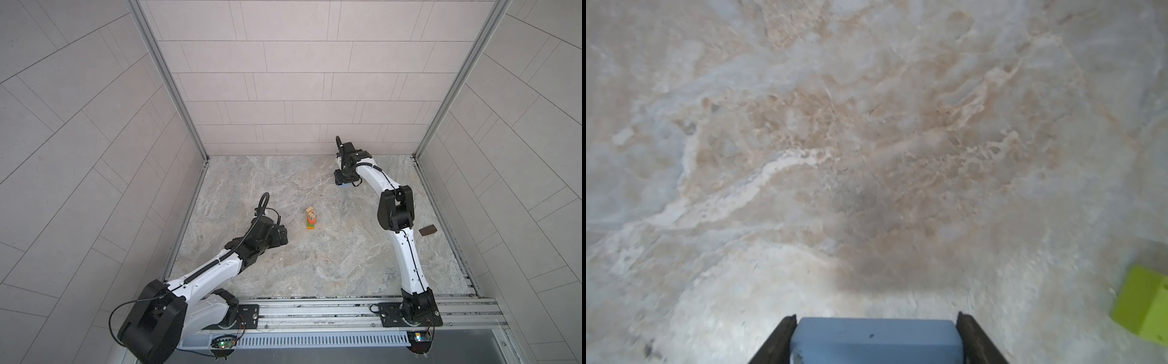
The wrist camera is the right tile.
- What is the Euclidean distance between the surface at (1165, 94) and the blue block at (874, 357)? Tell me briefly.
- About 17.2 cm.
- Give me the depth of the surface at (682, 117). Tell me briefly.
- Roughly 11.8 cm.
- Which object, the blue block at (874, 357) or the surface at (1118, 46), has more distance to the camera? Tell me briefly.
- The surface at (1118, 46) is the farther one.
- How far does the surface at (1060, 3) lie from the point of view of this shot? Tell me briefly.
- Its depth is about 11.7 cm.
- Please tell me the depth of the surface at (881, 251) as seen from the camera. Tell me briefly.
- The camera is 12.5 cm from the surface at (881, 251).
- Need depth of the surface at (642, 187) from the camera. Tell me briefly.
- About 12.0 cm.
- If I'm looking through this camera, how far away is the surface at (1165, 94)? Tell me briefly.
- Roughly 12.2 cm.
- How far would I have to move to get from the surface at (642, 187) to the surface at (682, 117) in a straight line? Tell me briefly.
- ~3.8 cm
